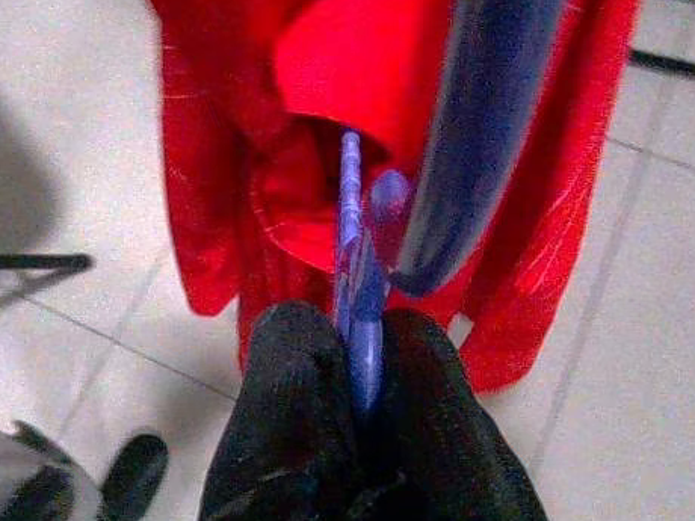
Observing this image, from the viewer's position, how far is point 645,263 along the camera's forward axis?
83.4 cm

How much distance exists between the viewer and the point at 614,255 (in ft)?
2.746

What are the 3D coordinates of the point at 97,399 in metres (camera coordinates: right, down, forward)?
(-0.330, 0.183, 0.764)

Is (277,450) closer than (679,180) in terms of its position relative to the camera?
Yes

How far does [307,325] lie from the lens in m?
0.078

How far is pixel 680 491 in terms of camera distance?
731mm

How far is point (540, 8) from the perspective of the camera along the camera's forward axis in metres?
0.052

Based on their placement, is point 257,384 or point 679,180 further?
point 679,180

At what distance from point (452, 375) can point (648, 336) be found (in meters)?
0.819

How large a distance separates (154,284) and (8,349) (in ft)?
0.722

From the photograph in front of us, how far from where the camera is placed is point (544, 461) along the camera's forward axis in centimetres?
74.4

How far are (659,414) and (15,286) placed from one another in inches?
34.22

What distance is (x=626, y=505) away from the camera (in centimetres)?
72.5

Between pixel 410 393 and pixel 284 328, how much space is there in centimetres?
1.8

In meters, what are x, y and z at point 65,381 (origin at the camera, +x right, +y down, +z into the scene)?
(-0.378, 0.161, 0.774)

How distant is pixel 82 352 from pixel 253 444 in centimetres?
81.0

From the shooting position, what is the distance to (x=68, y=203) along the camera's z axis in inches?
33.83

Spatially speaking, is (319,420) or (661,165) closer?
(319,420)

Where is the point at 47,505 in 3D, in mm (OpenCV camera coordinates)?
(-222, 181, 421)

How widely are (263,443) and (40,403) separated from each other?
0.826 metres

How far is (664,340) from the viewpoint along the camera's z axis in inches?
31.45
